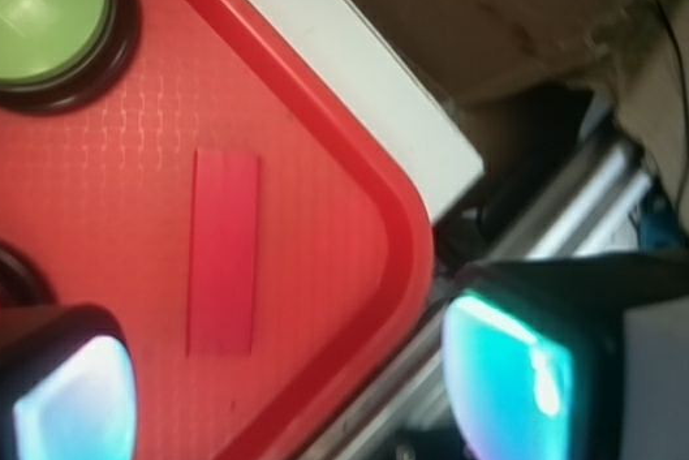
Viewed in portrait after a clockwise quarter-turn, does the red tray at (86, 188) lie toward the top or bottom?
[1] top
[2] bottom
[1]
Would a gripper entering from the right border of the photo reach the small matte red block at (225, 185) sooner than one entering from the left border?
[1] yes
[2] no
[2]
Hit the small matte red block at (225, 185) from its left side, as seen in the image: would it move toward the picture's middle?
[1] no
[2] yes
[2]
Bucketing x into two bins where bin 0 is the left half, which does the part of the red tray at (86, 188) fall in, column 1 or column 0?
[1] column 0
[2] column 1
[1]
